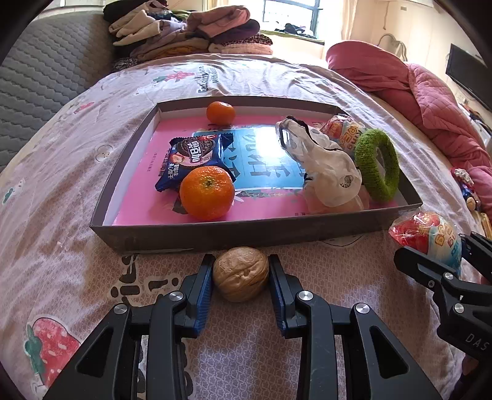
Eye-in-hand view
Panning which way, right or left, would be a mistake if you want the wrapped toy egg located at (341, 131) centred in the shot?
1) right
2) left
2)

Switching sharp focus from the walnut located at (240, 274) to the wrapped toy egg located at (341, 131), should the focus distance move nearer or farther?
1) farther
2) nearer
1)

